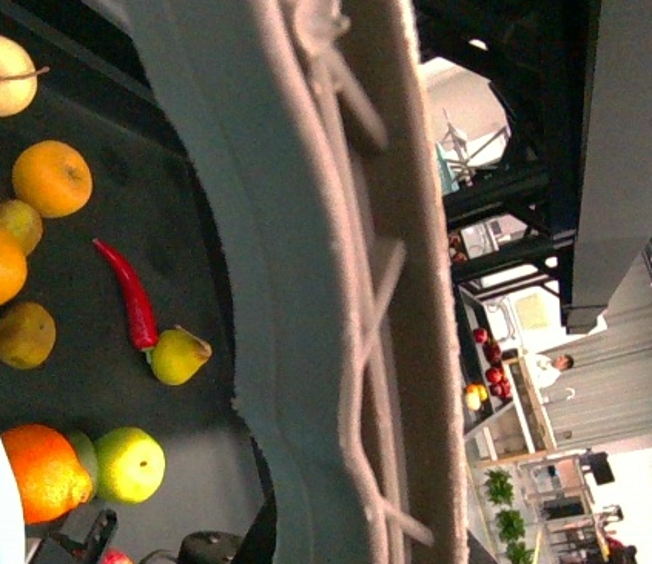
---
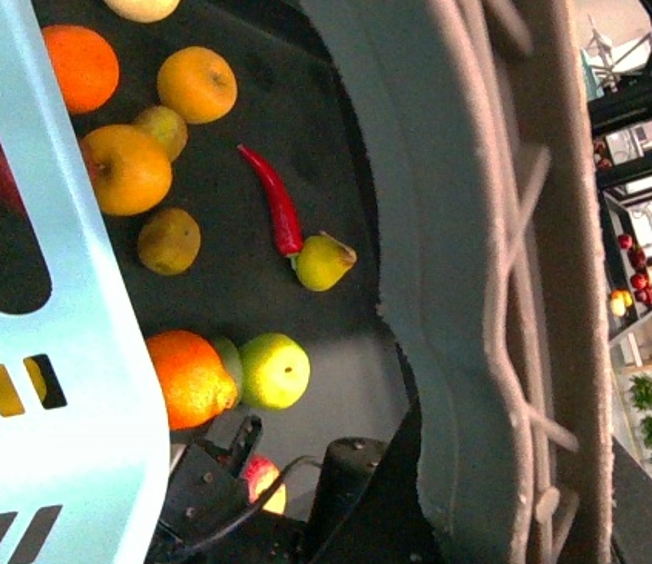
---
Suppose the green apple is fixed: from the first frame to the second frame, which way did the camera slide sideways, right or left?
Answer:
Left
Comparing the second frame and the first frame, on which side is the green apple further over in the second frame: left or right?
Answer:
Right
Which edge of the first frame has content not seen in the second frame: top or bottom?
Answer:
Top
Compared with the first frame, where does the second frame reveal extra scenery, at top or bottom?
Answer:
Bottom
